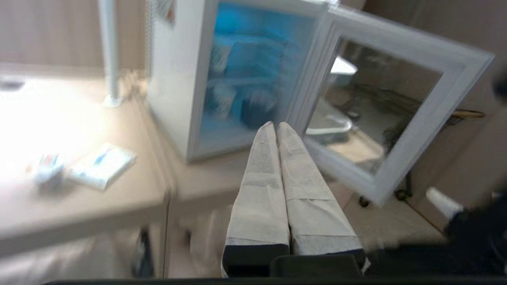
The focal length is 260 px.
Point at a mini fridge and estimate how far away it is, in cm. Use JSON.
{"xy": [307, 63], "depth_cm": 75.7}
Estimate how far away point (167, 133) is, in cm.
79.3
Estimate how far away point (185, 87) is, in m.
0.625
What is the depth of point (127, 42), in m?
1.003
